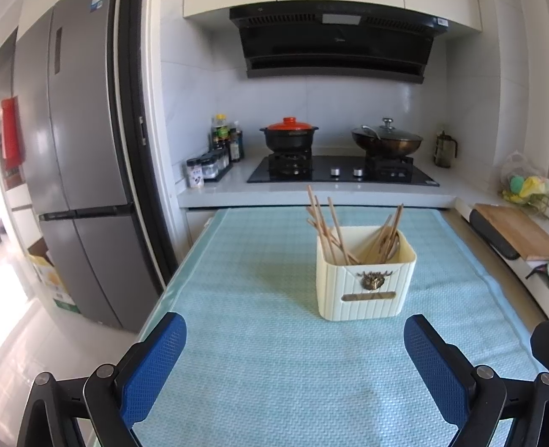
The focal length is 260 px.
spatial distance the cream ribbed utensil holder at (x=365, y=283) to the light blue mat at (x=279, y=384) = 20 cm
depth at the red-lidded pot at (x=289, y=133) = 100 cm
the cream ribbed utensil holder at (x=365, y=283) distance from viewpoint = 38 cm
deeper of the hob at (x=342, y=171) and the light blue mat at (x=279, y=384) = The hob
depth of the lidded wok at (x=387, y=139) = 89 cm
the fridge at (x=80, y=198) observed depth = 91 cm
straight-line distance the fridge at (x=80, y=198) to the lidded wok at (x=387, y=139) = 129 cm
